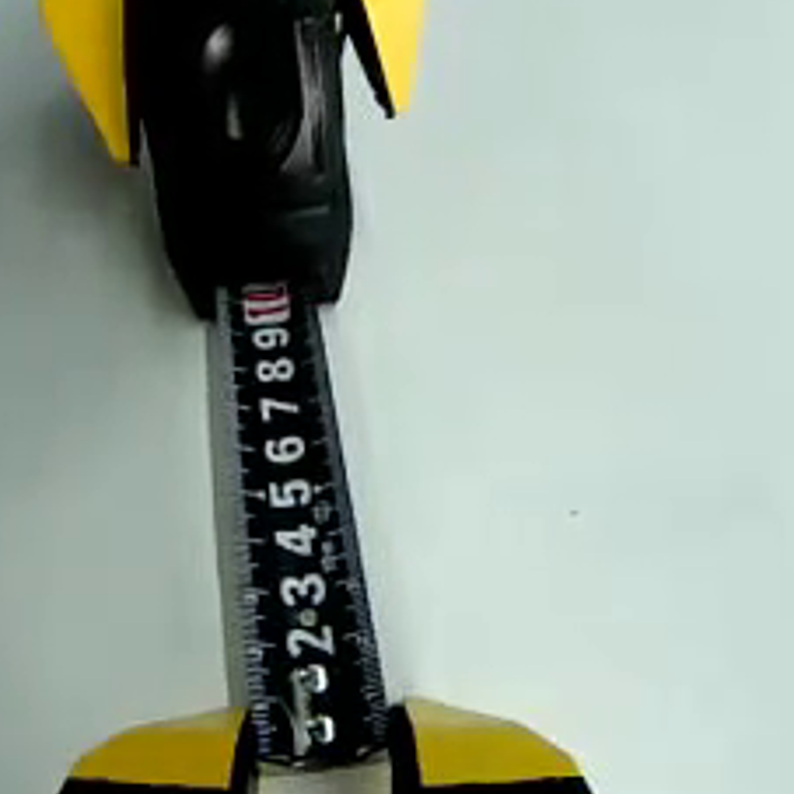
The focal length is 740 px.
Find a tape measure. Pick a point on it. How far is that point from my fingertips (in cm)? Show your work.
Where the fingertips would meet: at (325, 702), depth ≈ 12.5 cm
Tape measure: at (313, 673), depth ≈ 12.0 cm
Forward = object depth − fingertip depth = 12.0 − 12.5 = -0.5 cm
Right of the fingertips ≈ -0.2 cm
Down from the fingertips ≈ -0.8 cm
Straight-line distance = √(forward² + right² + down²) = √((-0.5)² + (-0.2)² + (-0.8)²) = 1.0 cm
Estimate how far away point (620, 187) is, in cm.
20.9
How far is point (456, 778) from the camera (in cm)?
8.2
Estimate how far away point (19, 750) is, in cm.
12.2
